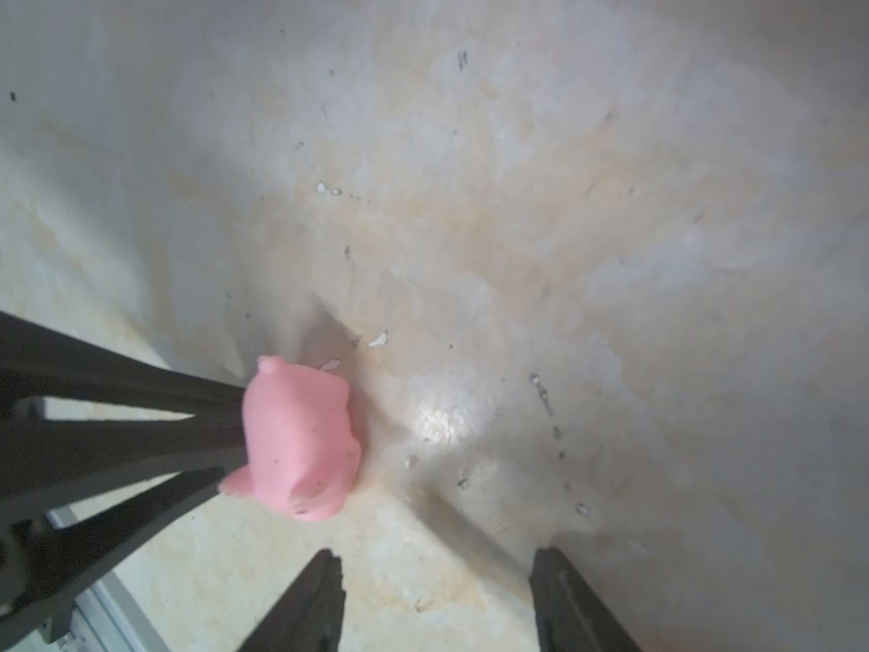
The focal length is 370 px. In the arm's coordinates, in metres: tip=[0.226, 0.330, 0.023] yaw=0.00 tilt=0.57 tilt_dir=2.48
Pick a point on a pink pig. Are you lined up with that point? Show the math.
Pink pig: at (300, 442)
Spot straight below the gripper: (475, 529)
Error right in the image ≈ -0.040 m
Error up in the image ≈ 0.025 m
Image right, in the arm's axes = (cos(yaw), sin(yaw)) = (cos(0.00), sin(0.00)) = (1.000, 0.000)
Image up, in the arm's axes = (-sin(yaw), cos(yaw)) = (0.000, 1.000)
Move = error right × image right + error up × image up = -0.040 × (1.000, 0.000) + 0.025 × (0.000, 1.000) = (-0.040, 0.025) m
Target = tip + move = (0.226, 0.330) + (-0.040, 0.025) = (0.186, 0.355) m
Distance to move = √((-0.040)² + 0.025²) = 0.047 m
Lined up (within 0.02 m)? 0.047 ≥ 0.02, so no
